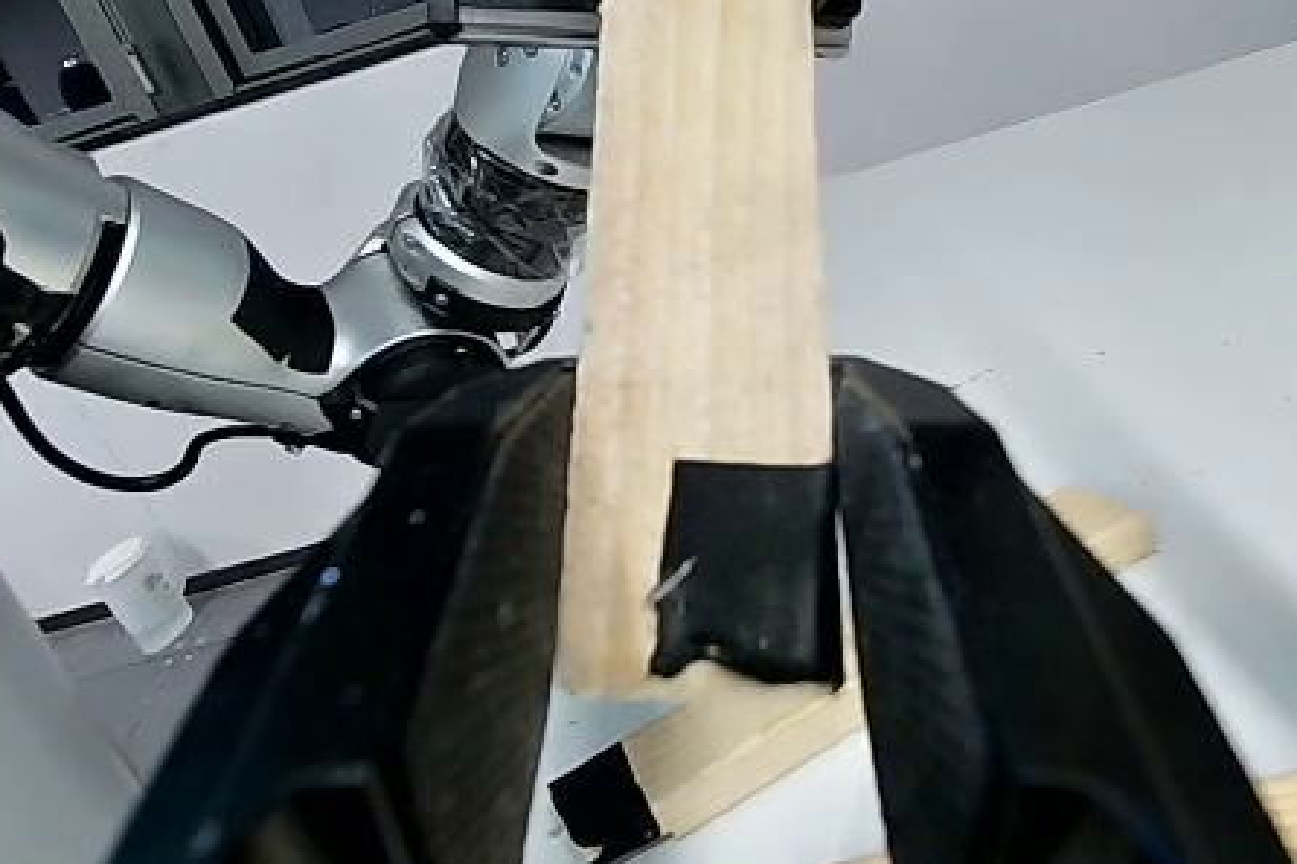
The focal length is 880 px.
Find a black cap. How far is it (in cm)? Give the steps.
Location: (757, 568)
Edges: (747, 464), (747, 676)
Apparent size = 676 - 464 = 212 px
Actual size ≈ 2.2 cm
Distance = focal length · actual size / apparent size = 880 · 2.2 / 212 = 9.1 cm
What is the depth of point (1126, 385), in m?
0.44
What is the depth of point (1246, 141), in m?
0.67
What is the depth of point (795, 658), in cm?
8.7
